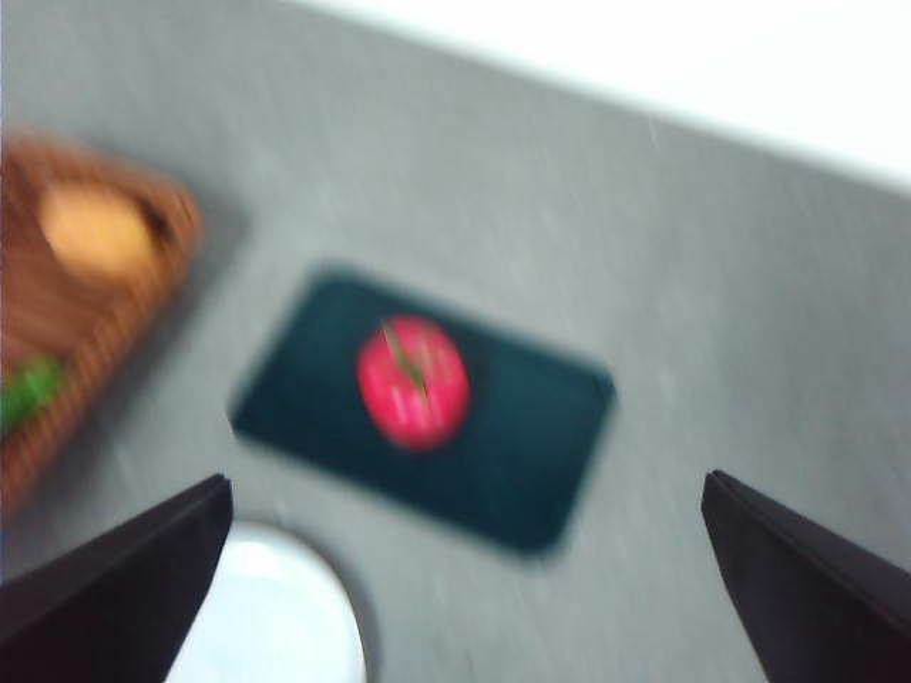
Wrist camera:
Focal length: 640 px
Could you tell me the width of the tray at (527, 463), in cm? 15.3 centimetres.
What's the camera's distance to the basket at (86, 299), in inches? 20.0 inches.
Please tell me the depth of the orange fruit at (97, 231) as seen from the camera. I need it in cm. 46.1 centimetres.
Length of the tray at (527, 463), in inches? 10.2 inches.
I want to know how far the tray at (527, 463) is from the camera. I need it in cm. 48.1 centimetres.
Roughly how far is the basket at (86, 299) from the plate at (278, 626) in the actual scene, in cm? 29.4 centimetres.
